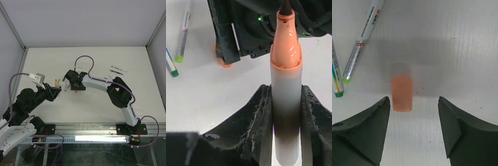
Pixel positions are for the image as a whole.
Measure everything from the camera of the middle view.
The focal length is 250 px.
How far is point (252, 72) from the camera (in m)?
0.43
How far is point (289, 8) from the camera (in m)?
0.10
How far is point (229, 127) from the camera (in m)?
0.08
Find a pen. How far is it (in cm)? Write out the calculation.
Location: (285, 89)
Edges: (271, 83), (301, 83)
Apparent span = 301 - 271 = 30 px
Real span: about 1.4 cm
Depth = focal length * real span / apparent span = 250 * 1.4 / 30 = 11.7 cm
